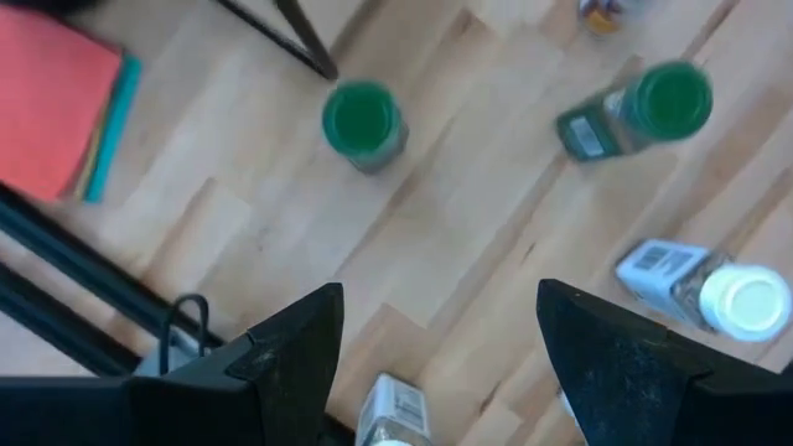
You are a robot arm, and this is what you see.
Operator: Am I supposed to move up or down in my camera frame to point at the green jar at (362, 119)?
Robot: up
Operator: how much left or right till im lined up with the white-capped jar at (390, 415)
(in millimetres)
Robot: left by 16
Operator: Tell me if the green jar at (362, 119) is further right than the fingers. Write 1 for yes and 0 for no.
Robot: 0
